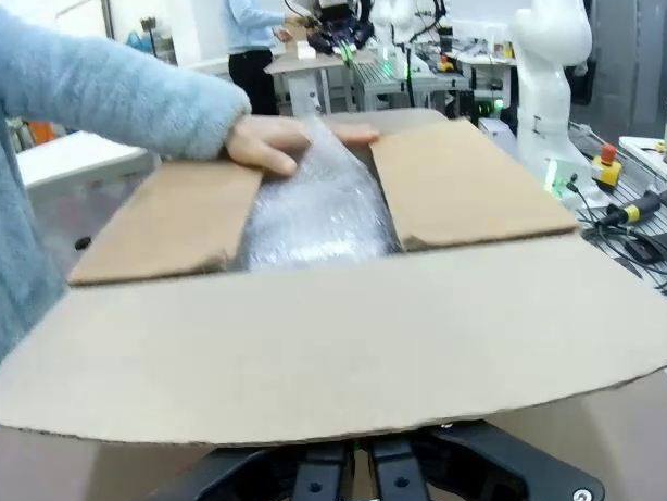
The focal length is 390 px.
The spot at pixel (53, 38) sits 334 millimeters from the camera.
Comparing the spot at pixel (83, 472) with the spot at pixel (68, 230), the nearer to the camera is the spot at pixel (83, 472).
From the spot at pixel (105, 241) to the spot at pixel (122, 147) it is 876 millimeters.
